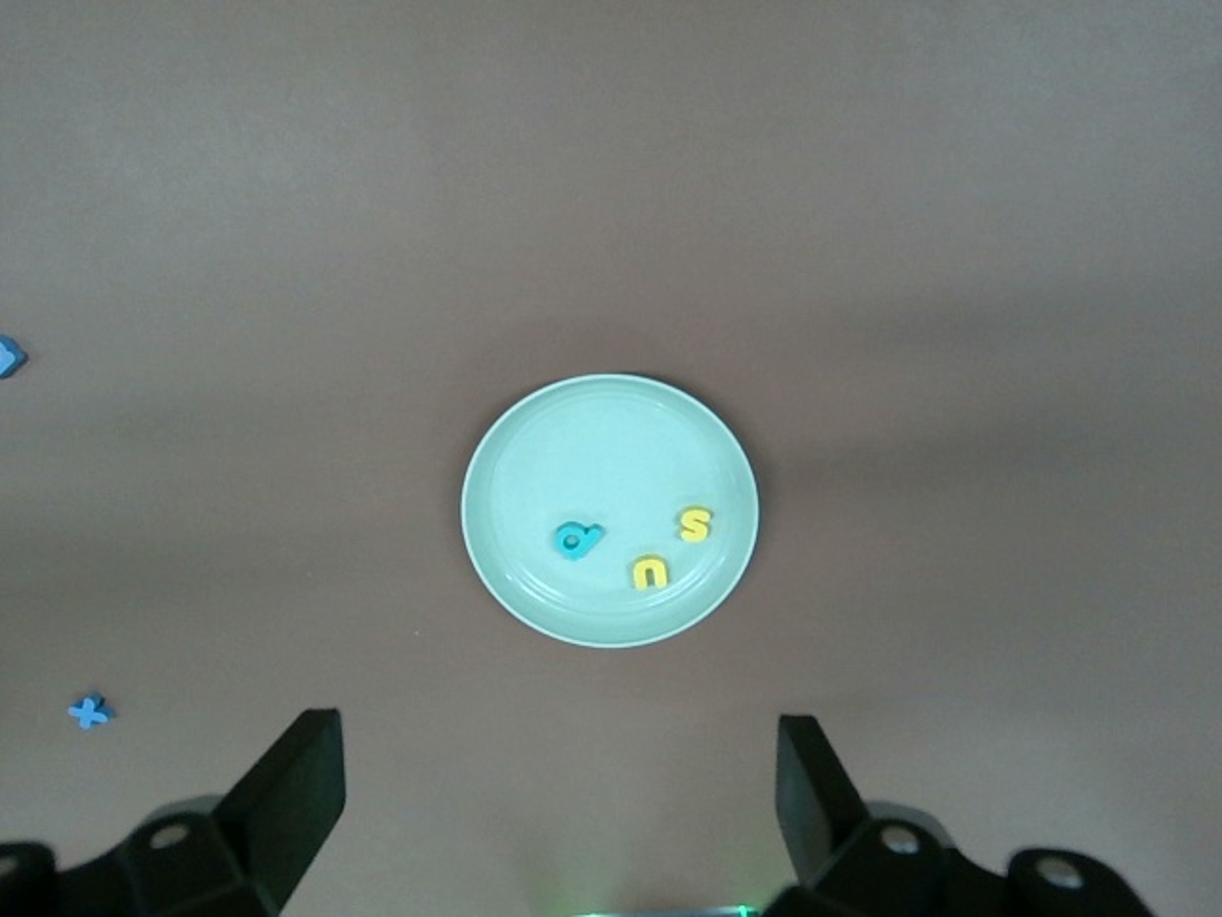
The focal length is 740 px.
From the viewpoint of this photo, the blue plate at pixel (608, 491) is 51.0 cm away.
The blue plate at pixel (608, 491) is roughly 19.7 cm across.
